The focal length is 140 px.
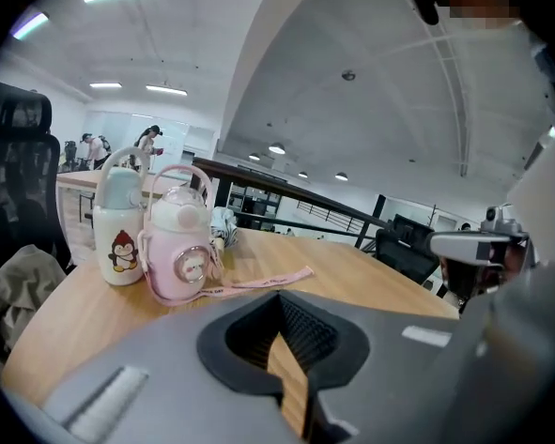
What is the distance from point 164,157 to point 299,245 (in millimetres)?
5229

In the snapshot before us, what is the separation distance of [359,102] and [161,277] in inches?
160.14

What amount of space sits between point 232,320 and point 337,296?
355 mm

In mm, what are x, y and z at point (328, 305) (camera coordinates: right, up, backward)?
(30, -50, -75)

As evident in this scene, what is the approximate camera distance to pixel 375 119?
265.4 cm

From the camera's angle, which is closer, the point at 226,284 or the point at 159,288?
the point at 159,288

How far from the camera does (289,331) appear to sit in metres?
0.082

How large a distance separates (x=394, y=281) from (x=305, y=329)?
70.0 centimetres

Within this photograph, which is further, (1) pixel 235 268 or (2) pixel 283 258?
(2) pixel 283 258

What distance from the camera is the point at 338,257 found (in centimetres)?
61.7

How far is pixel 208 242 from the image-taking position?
0.207 m

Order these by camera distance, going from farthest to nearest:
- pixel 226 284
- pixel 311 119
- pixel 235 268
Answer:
1. pixel 311 119
2. pixel 235 268
3. pixel 226 284

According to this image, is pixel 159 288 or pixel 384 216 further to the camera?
pixel 384 216

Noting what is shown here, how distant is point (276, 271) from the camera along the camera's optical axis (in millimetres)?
374

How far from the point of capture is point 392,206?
4994 millimetres

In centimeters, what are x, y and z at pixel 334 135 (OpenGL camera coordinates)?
(185.9, 280.2, -397.7)

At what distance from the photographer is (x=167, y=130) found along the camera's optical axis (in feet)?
11.202

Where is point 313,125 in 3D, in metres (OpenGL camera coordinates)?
(1.111, 3.009, -3.817)

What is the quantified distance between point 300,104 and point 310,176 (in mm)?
3936

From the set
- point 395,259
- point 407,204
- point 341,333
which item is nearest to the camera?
point 341,333

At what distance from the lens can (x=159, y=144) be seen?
3383 mm

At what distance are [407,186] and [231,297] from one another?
6.571 metres

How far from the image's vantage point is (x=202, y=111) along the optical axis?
3603mm
